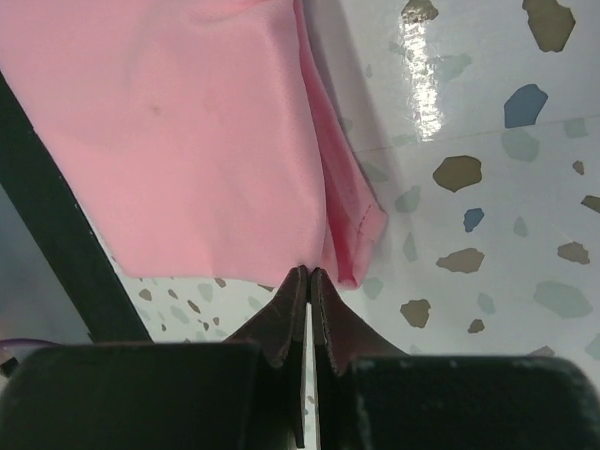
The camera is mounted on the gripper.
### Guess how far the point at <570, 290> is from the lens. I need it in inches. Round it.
about 6 in

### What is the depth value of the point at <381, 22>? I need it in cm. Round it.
about 14 cm

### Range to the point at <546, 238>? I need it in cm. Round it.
about 15 cm

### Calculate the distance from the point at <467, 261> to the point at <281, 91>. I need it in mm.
about 106 mm

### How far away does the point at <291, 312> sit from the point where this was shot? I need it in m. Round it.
about 0.10 m

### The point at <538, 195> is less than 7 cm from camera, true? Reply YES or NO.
NO

